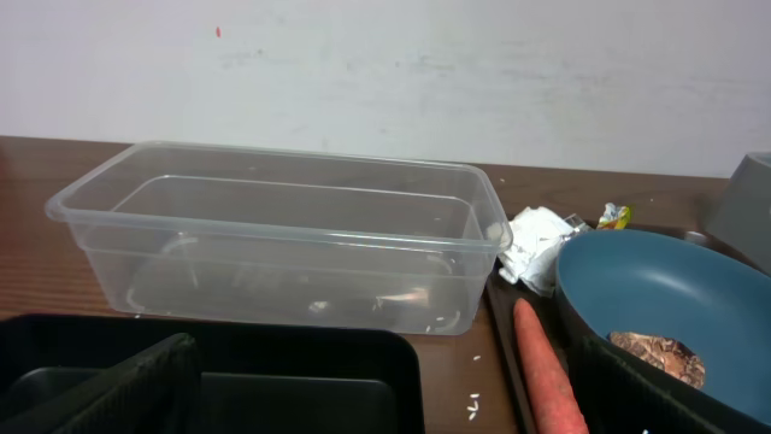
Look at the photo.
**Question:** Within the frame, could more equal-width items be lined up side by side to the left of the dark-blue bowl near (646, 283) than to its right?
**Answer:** Yes

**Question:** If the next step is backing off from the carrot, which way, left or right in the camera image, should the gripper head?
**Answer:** Left

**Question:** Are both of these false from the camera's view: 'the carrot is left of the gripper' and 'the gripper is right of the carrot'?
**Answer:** Yes

